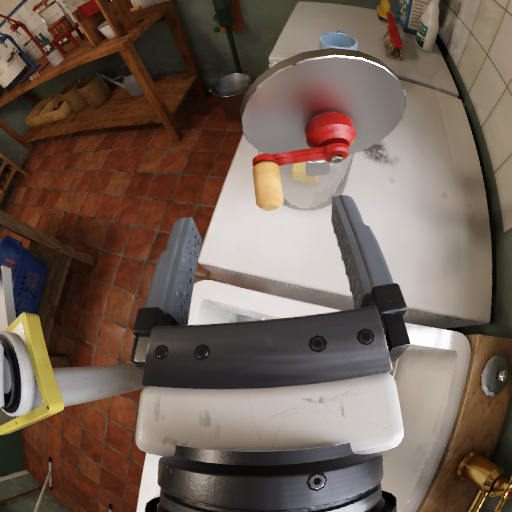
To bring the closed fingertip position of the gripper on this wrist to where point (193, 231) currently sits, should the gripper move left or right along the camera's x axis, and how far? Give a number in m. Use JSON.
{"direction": "left", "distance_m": 0.034}

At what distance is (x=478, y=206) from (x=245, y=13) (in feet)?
5.28

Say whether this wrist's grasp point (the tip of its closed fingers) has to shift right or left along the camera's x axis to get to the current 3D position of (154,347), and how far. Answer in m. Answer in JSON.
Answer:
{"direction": "left", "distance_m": 0.034}

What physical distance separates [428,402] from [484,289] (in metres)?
0.23

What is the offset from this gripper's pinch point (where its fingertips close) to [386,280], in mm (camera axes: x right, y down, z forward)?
(42, 28, -46)

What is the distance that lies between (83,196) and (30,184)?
1108 millimetres

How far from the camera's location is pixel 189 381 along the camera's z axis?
2.46 inches

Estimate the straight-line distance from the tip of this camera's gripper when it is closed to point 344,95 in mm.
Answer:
132

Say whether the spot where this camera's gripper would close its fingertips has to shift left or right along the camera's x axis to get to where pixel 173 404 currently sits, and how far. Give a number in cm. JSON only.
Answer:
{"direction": "left", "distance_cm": 2.5}

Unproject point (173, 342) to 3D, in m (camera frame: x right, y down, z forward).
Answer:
(-0.024, 0.025, 0.071)

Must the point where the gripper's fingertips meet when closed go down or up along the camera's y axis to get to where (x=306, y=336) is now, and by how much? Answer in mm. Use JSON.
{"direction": "down", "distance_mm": 40}

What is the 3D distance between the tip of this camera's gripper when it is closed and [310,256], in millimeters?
299

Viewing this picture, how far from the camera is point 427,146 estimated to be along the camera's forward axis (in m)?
0.44

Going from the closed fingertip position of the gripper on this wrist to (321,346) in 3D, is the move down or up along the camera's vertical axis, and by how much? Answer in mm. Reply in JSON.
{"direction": "down", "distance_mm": 42}

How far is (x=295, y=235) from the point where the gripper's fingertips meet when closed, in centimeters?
30.7

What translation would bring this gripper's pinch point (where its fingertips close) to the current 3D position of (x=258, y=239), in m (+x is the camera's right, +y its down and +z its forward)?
(0.001, -0.009, 0.308)

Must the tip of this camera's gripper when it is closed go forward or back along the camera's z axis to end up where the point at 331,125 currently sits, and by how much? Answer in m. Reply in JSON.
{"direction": "forward", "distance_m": 0.051}

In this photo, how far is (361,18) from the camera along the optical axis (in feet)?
2.12

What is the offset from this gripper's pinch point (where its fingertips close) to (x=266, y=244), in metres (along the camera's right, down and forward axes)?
(0.014, 0.000, 0.303)

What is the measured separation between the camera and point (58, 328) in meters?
1.40
